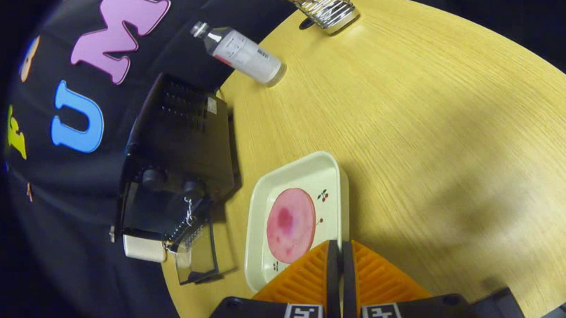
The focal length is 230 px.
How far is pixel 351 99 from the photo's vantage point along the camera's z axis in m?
0.260

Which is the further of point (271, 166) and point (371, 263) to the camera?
point (271, 166)

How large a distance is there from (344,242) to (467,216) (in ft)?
0.340

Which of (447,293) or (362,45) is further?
(362,45)

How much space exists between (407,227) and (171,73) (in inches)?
32.45

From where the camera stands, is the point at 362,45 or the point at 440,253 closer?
the point at 440,253

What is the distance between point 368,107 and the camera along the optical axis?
0.239m

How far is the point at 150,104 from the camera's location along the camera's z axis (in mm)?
329

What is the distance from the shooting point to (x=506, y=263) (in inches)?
3.59

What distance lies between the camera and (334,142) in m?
0.261

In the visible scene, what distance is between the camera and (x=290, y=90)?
1.209 feet

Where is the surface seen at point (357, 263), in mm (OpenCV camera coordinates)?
(37, 67, 110)

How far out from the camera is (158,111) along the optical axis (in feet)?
1.091

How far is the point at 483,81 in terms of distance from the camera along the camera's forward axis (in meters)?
0.141

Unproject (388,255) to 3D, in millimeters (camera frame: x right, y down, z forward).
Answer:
(89, 102, 174)

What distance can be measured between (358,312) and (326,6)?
1.374 ft

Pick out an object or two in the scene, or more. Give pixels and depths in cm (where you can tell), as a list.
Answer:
- metal wire holder [327, 5]
- pale handle [143, 248]
- wire rack [186, 228]
- clear plastic bottle [244, 56]
- white square plate [327, 171]: 20.1 cm
- black toaster oven [179, 137]: 33.4 cm

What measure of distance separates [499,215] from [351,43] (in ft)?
1.050
